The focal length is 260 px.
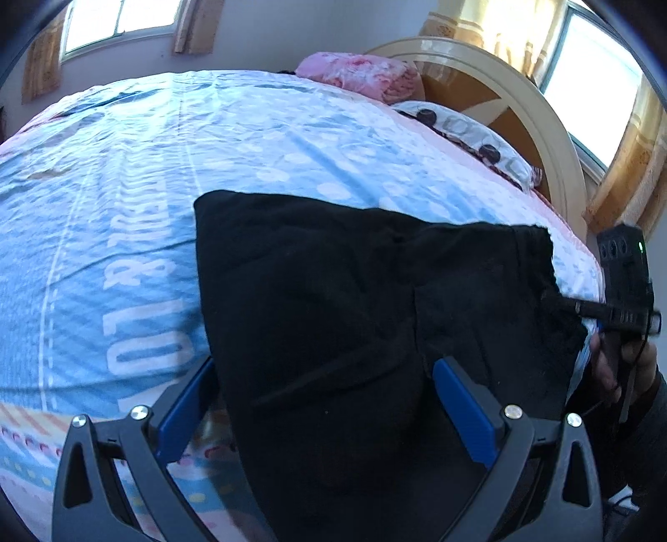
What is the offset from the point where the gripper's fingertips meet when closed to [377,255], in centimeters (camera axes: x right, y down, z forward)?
(2.8, -5.1, 0.6)

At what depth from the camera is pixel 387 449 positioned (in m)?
0.09

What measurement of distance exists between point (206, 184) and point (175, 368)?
15.3 cm

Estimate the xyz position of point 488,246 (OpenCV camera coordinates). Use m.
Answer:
(0.120, -0.029, 0.161)

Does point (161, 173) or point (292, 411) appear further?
point (161, 173)

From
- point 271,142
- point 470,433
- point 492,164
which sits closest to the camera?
point 470,433

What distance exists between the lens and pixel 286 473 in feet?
0.24

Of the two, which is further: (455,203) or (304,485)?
(455,203)

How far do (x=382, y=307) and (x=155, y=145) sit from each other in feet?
0.96

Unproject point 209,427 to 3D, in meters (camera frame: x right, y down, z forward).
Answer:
(-0.049, 0.060, 0.088)

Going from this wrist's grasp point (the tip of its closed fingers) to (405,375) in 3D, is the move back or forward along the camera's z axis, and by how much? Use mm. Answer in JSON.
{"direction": "back", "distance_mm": 28}

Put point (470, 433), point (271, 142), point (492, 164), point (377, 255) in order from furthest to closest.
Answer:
point (492, 164)
point (271, 142)
point (377, 255)
point (470, 433)

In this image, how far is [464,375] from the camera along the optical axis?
8.6 centimetres

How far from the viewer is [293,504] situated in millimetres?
68

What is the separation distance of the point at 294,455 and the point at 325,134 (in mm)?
380

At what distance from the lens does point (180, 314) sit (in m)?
0.11

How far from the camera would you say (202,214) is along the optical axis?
0.405ft

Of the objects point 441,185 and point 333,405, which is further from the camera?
point 441,185

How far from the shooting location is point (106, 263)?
111 mm

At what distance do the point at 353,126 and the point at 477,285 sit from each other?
0.40m

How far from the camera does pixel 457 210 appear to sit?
277mm

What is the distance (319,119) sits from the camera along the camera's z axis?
14.71 inches

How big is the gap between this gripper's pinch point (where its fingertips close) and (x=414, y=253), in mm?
76

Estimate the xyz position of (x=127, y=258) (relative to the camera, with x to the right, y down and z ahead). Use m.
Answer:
(-0.119, -0.016, 0.119)

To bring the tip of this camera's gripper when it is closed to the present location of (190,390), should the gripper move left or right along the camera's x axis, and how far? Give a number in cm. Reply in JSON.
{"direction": "left", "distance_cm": 4.8}

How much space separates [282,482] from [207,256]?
102 mm

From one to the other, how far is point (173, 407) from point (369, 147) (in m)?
0.39
